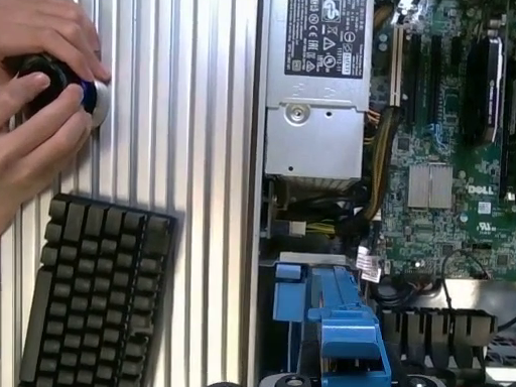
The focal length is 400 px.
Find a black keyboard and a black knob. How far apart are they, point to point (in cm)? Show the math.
Black keyboard: at (85, 327), depth ≈ 39.9 cm
Black knob: at (55, 80), depth ≈ 36.9 cm
Offset in the image plane ≈ 24.0 cm
Depth offset = 39.9 - 36.9 = 3.0 cm
Total distance = √(offset in the image plane² + depth offset²) = √(24.0² + 3.0²) = 24.2 cm
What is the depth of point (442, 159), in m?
0.407
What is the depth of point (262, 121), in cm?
25.2
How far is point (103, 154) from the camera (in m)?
0.423
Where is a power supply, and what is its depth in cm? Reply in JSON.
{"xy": [321, 76], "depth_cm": 25.5}
